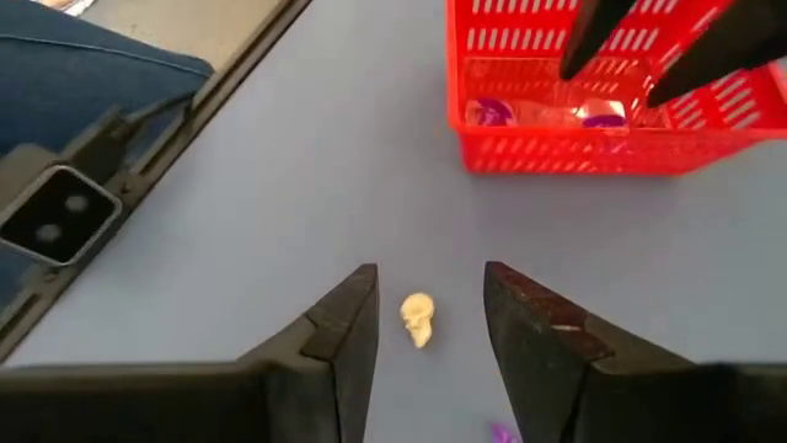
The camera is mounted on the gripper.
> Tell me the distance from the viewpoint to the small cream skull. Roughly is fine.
0.19m
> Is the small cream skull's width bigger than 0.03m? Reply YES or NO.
NO
